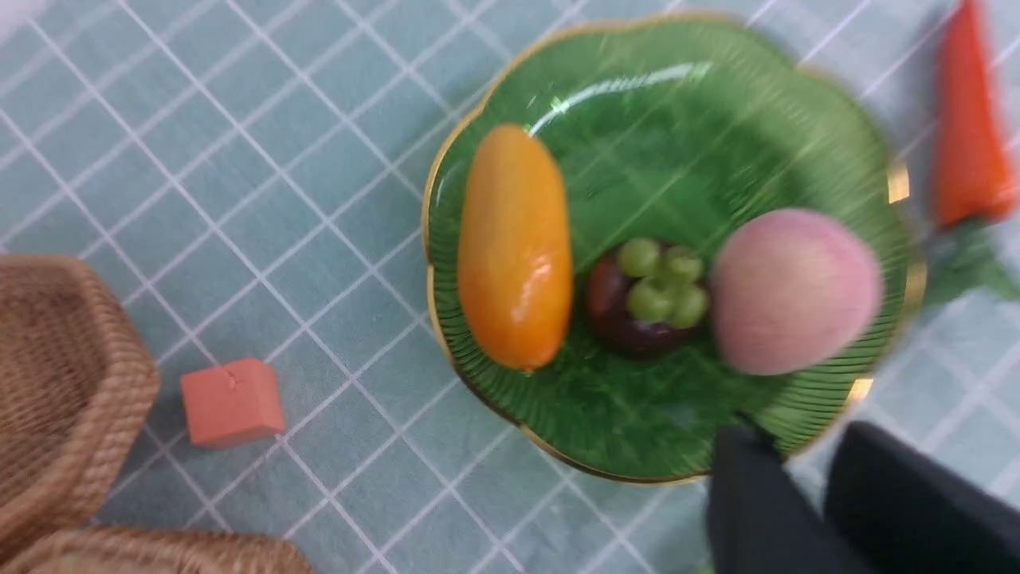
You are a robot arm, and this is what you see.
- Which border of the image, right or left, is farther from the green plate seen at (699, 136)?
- Left.
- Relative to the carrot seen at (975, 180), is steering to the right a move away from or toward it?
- Toward.
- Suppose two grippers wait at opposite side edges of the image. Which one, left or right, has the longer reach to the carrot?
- Left.
